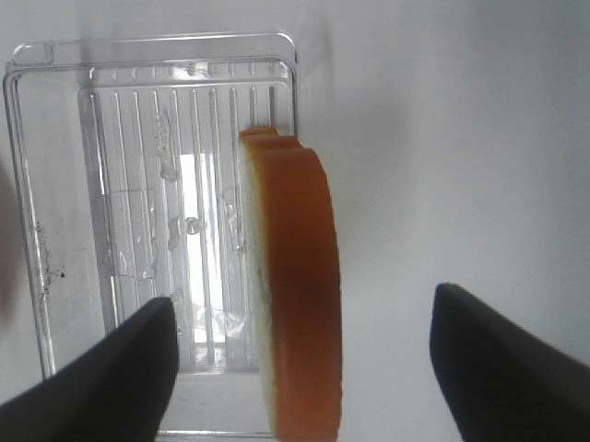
What's the z-distance of point <559, 125> from the camera?
around 244 millimetres
What is the depth value of point <102, 25>?
around 251 millimetres
Give me the direct distance from point <102, 25> to point <584, 268>.
around 294 millimetres
